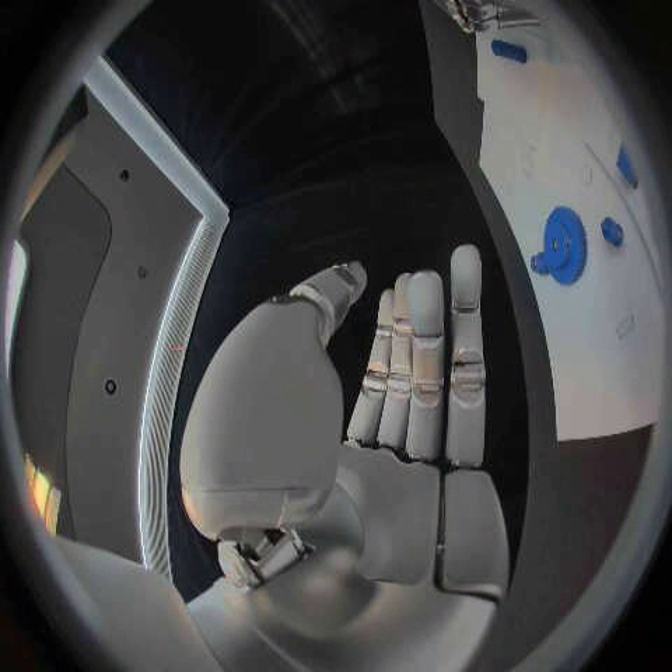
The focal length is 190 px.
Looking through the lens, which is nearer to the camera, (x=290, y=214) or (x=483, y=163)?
(x=483, y=163)

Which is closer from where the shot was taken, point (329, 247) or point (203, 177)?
point (329, 247)

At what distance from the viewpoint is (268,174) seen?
1.130m

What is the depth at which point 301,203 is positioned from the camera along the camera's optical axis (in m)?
0.956

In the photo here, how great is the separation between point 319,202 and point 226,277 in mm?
728

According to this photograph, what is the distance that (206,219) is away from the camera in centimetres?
126.4

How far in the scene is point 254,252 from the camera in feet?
3.382

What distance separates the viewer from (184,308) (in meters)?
1.139

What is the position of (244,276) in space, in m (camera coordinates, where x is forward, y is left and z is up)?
(1.009, 0.551, 0.279)

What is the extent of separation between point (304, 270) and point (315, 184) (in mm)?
490

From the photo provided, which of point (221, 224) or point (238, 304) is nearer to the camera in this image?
point (238, 304)

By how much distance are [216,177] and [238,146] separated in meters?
0.410

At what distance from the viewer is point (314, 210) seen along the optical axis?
894mm

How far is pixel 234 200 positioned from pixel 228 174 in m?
0.231

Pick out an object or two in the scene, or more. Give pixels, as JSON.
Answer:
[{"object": "board", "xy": [616, 352]}, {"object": "small blue peg", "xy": [612, 231]}]

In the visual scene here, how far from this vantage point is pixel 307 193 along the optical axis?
96.0 cm

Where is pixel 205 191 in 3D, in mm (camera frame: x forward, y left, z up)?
(1217, 1160, 1012)

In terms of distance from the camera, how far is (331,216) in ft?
2.727
